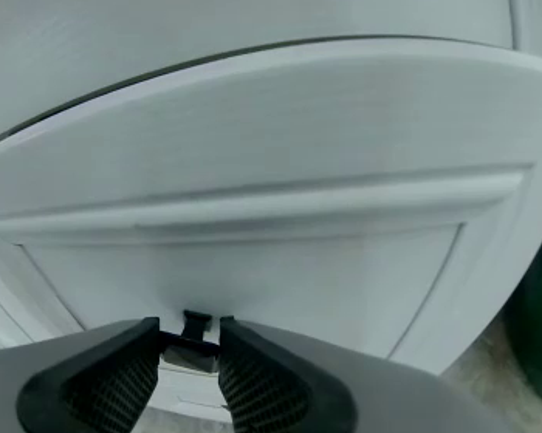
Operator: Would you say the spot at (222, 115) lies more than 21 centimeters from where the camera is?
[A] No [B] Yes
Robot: [A] No
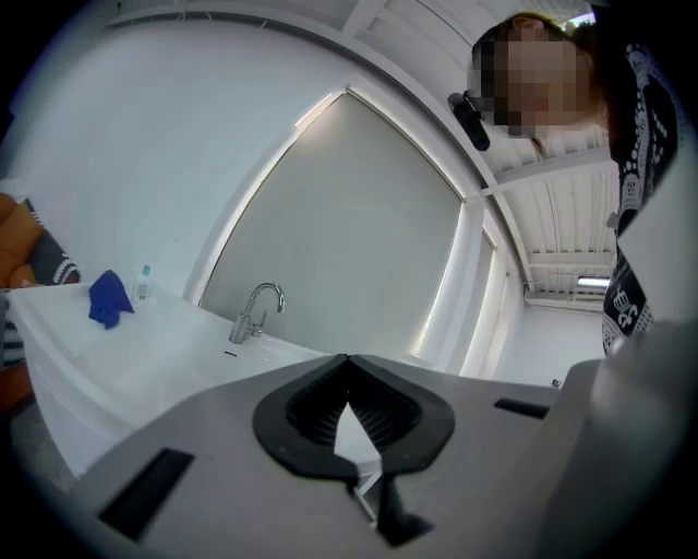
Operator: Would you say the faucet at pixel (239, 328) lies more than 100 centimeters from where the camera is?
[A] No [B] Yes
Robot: [A] No
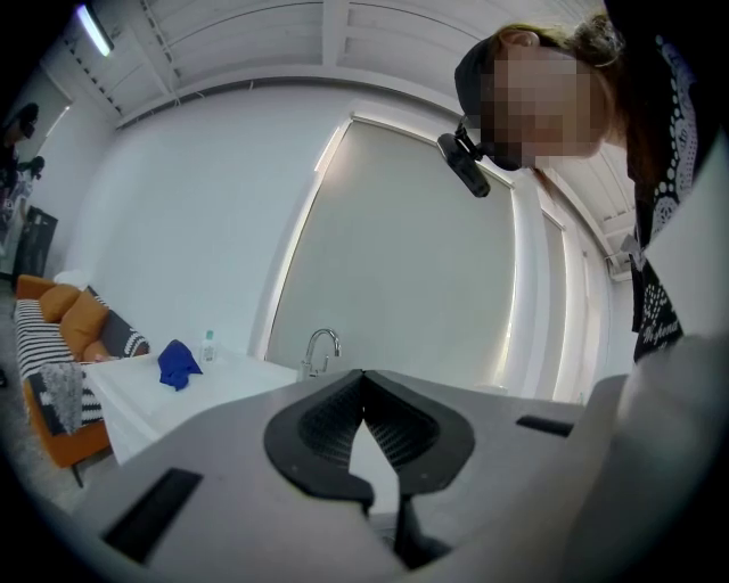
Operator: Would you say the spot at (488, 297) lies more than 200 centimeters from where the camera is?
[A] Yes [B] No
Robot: [B] No
